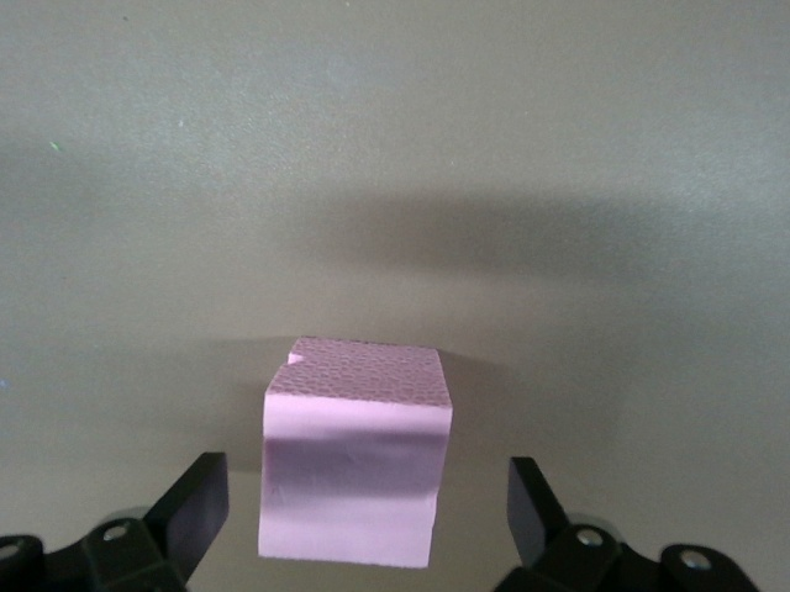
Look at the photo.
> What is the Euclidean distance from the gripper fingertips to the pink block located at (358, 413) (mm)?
29 mm
